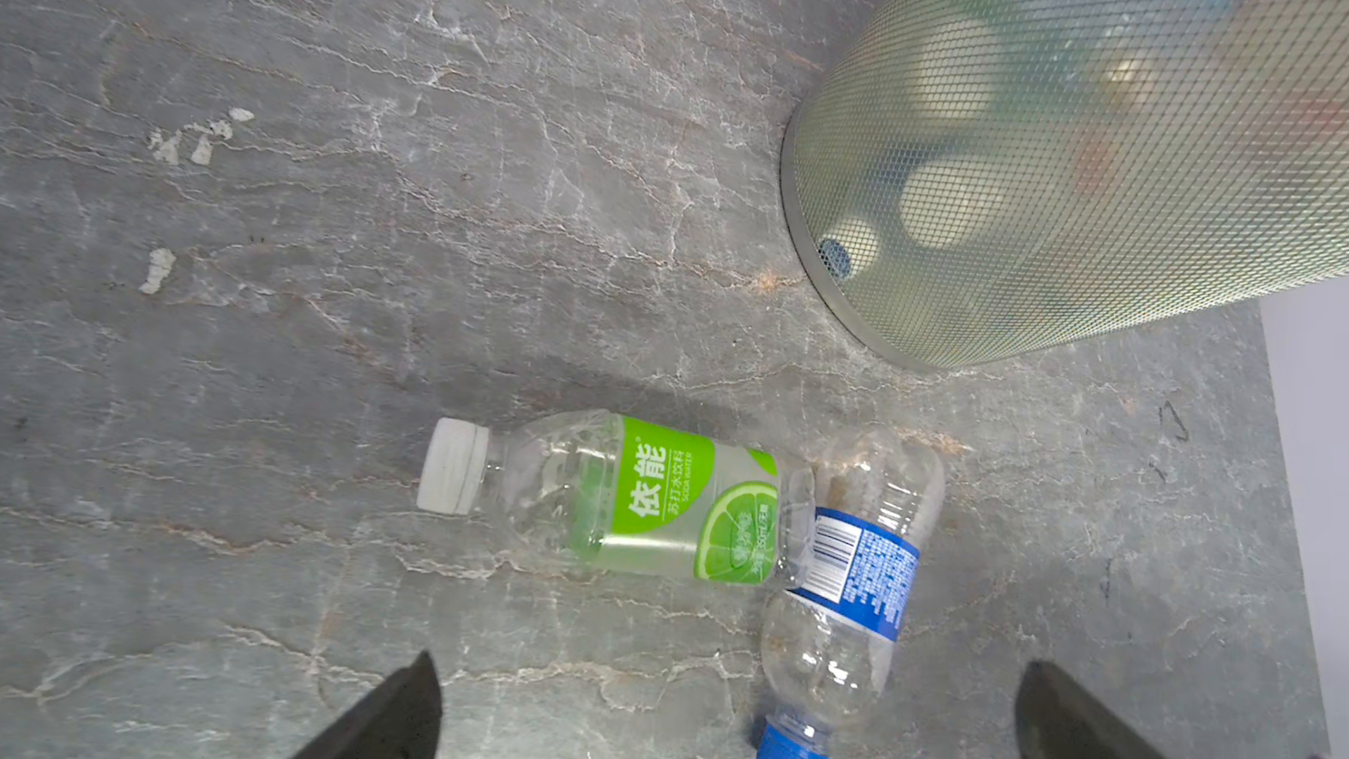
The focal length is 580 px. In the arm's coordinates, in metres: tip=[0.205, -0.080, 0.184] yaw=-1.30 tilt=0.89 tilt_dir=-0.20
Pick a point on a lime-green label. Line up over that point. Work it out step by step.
Lime-green label: at (694, 518)
Spot straight below the gripper: (498, 622)
Offset right in the image ≈ 0.059 m
Offset up in the image ≈ 0.038 m
Image right, in the arm's axes = (cos(yaw), sin(yaw)) = (cos(-1.30), sin(-1.30)) = (0.267, -0.964)
Image up, in the arm's axes = (-sin(yaw), cos(yaw)) = (0.964, 0.267)
Move = offset right × image right + offset up × image up = 0.059 × (0.267, -0.964) + 0.038 × (0.964, 0.267) = (0.052, -0.047) m
Goal = tip + move = (0.205, -0.080) + (0.052, -0.047) = (0.257, -0.127) m
Distance to move = √(0.052² + (-0.047)²) = 0.070 m
Lined up before the move (within 0.02 m)? 0.070 ≥ 0.02, so no
